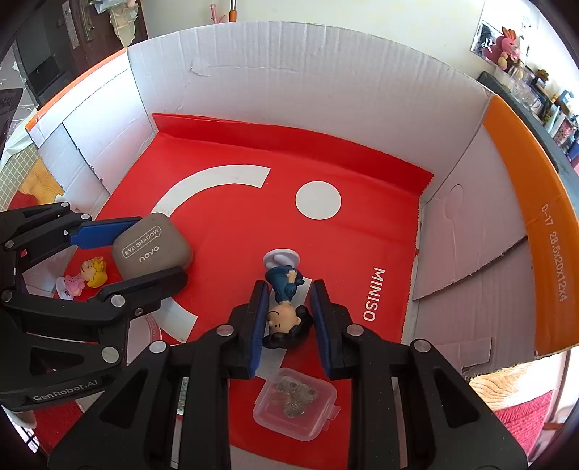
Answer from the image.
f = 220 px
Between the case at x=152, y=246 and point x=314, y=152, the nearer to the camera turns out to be the case at x=152, y=246.
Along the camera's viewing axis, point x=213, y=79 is 149 mm out.
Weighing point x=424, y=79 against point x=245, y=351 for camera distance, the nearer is point x=245, y=351.
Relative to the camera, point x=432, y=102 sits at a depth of 104 mm.
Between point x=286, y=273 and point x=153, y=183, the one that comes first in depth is point x=286, y=273.
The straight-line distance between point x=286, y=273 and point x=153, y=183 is 148 mm.
